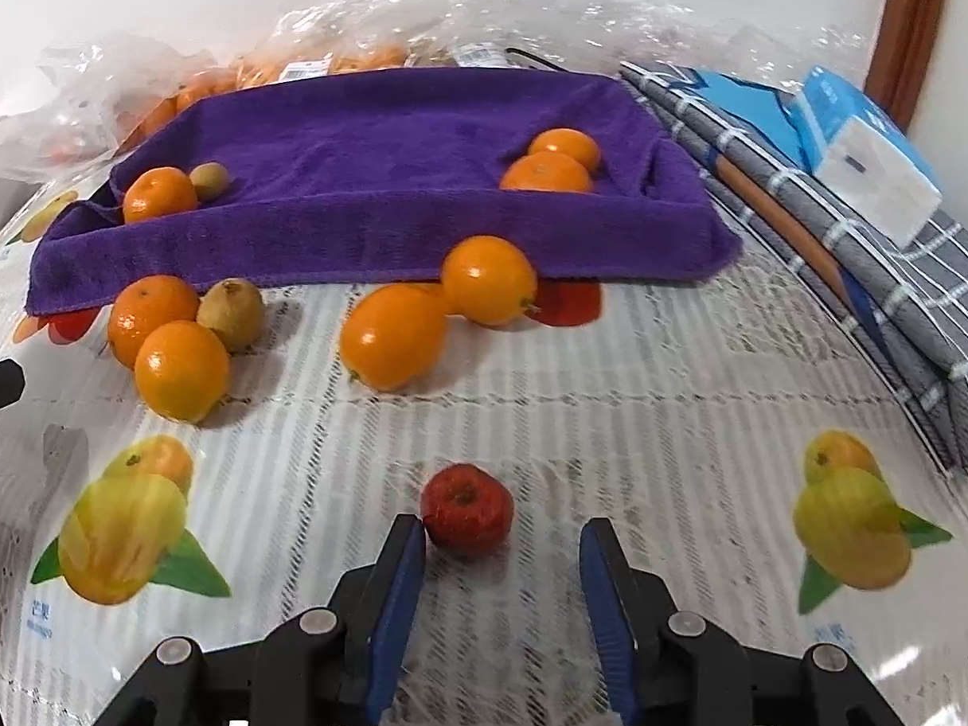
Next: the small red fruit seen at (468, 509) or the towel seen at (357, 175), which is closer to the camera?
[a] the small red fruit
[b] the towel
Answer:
[a]
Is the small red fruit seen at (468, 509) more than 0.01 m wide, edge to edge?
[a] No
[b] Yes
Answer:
[b]
